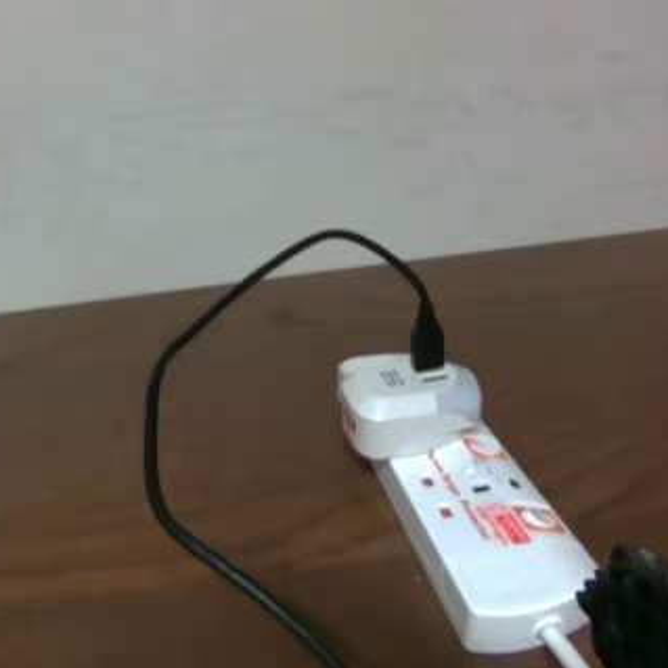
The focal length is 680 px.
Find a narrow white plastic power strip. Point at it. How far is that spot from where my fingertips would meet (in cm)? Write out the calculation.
Where the fingertips would meet: pixel (235, 623), depth ~ 9.5 cm
Narrow white plastic power strip: pixel (505, 558), depth ~ 28.6 cm
Forward = object depth - fingertip depth = 28.6 - 9.5 = 19.1 cm
Right of the fingertips ~ 11.4 cm
Down from the fingertips ~ 4.3 cm
Distance = sqrt(forward**2 + right**2 + down**2) = sqrt(19.1**2 + 11.4**2 + 4.3**2) = 22.7 cm
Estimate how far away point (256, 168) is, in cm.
57.4
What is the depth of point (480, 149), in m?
0.594
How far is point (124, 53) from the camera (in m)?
0.519
